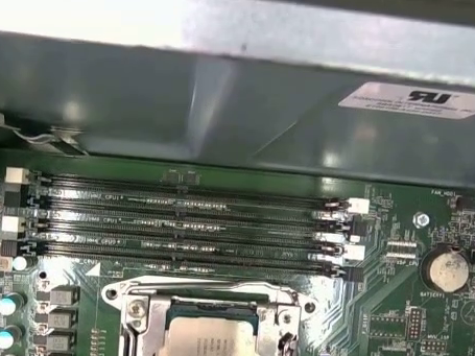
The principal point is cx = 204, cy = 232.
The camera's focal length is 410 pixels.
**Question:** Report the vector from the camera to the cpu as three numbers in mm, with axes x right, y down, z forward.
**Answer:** (4, 57, 191)

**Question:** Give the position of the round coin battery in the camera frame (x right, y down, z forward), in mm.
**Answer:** (118, 18, 200)

